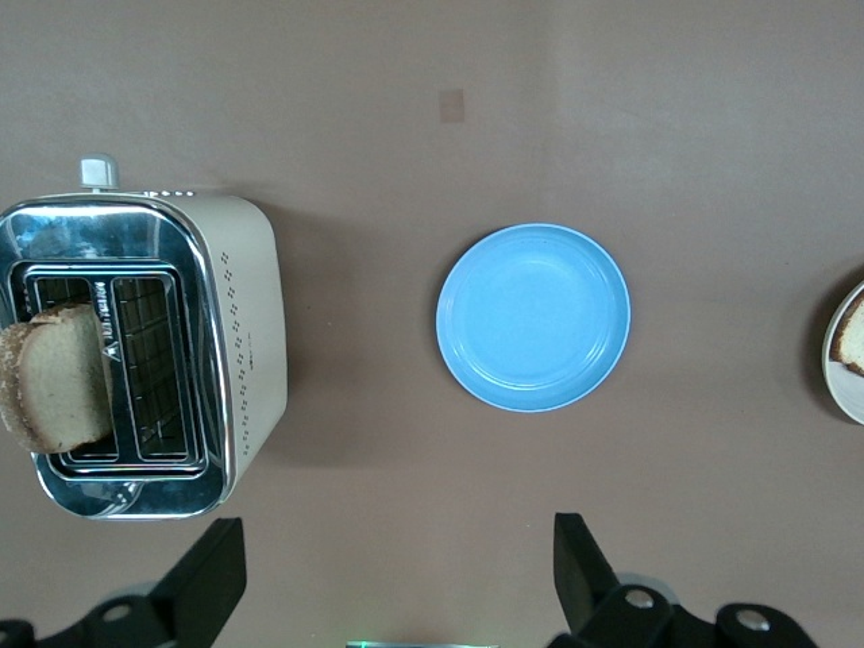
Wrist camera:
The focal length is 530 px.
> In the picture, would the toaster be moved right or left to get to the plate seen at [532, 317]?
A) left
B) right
B)
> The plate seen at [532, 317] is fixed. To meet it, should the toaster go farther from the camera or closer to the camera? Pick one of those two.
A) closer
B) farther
B)
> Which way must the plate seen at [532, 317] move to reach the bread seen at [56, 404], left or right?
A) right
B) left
B)
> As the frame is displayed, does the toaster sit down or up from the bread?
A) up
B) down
A)
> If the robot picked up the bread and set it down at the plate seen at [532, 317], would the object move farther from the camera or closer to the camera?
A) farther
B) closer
A)
